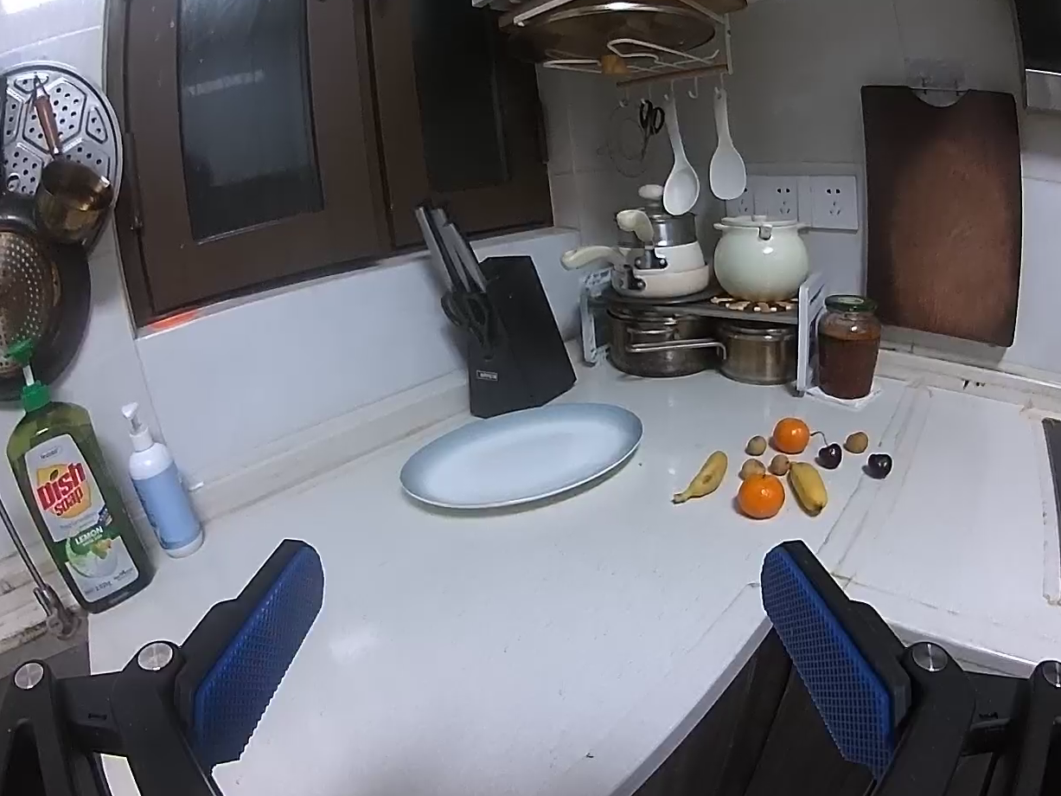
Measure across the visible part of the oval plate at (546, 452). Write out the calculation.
Actual span ≈ 30.6 cm
Opposite edges: (403, 487), (641, 427)
Apparent span = √((641 - 403)² + (487 - 427)²) = 245 px
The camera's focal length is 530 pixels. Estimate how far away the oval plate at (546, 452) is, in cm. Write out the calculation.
Depth = focal length · actual span / apparent span = 530 · 30.6 / 245 = 66.2 cm
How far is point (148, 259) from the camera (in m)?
0.522
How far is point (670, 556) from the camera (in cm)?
45.8
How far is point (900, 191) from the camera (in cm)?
64.9
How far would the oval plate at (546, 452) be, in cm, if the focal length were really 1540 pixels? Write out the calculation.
Depth = focal length · actual span / apparent span = 1540 · 30.6 / 245 = 192.3 cm
